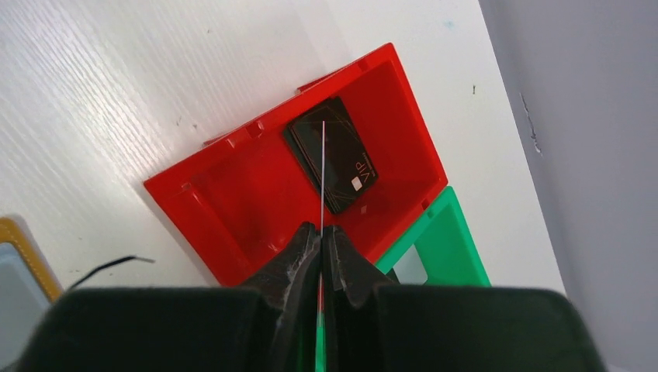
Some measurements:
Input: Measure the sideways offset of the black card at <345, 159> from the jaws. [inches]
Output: Right: 0.7 in
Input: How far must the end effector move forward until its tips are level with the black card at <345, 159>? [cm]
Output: 12.2 cm
